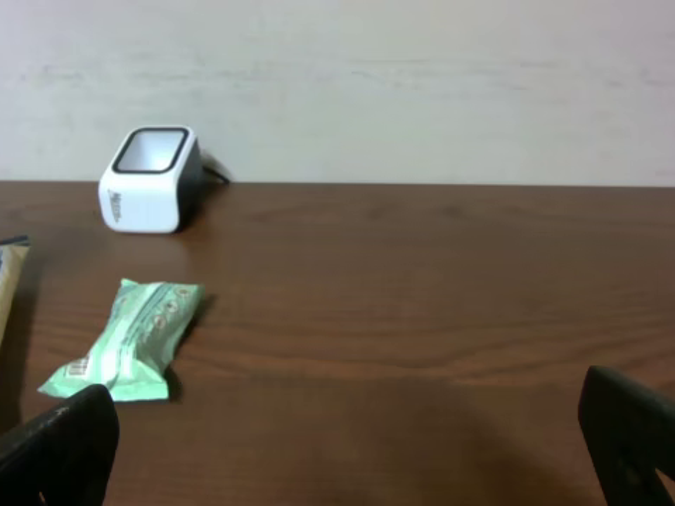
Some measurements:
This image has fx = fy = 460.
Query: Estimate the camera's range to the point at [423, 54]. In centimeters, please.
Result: 51.0 cm
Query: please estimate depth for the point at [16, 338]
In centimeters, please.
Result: 35.3 cm
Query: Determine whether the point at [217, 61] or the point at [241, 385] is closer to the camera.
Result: the point at [241, 385]
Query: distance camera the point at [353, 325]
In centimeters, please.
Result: 35.6 cm
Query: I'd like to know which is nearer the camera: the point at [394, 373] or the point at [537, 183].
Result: the point at [394, 373]
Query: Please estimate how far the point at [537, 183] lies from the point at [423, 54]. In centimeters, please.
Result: 21.8 cm
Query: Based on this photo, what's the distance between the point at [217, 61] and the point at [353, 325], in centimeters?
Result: 36.4 cm
